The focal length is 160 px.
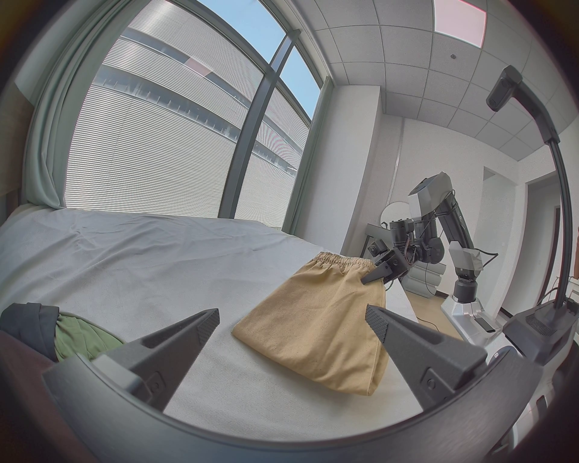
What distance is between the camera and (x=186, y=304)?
274mm

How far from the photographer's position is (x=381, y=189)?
7.943ft

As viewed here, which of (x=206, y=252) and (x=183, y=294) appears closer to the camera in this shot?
(x=183, y=294)

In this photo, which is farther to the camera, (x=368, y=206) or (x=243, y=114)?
(x=368, y=206)

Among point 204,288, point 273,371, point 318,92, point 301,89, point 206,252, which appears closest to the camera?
point 273,371

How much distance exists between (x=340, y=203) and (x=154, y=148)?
207.3 centimetres

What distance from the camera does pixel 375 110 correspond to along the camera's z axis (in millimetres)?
1776

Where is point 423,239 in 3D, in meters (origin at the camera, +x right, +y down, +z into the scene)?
(0.341, 0.019, 0.322)

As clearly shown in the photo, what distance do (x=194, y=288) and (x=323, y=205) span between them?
2.032 metres

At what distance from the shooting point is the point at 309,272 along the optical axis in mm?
314

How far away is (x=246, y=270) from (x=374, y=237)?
2.258m

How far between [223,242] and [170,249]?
270mm

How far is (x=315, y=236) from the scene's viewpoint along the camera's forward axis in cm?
223.2

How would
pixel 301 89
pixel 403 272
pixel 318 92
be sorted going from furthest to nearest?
1. pixel 318 92
2. pixel 301 89
3. pixel 403 272

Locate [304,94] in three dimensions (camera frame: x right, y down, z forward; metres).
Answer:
(0.219, -2.016, 1.843)

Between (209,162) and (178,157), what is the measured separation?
0.292 m

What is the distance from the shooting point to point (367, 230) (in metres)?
2.319

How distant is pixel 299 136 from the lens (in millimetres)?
2066

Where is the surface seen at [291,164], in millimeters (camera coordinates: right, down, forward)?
(35, -938, 2082)

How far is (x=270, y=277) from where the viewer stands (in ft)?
1.721

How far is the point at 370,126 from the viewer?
182.8 cm

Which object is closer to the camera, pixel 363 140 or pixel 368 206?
pixel 363 140

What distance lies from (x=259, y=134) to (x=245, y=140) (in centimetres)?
23.8
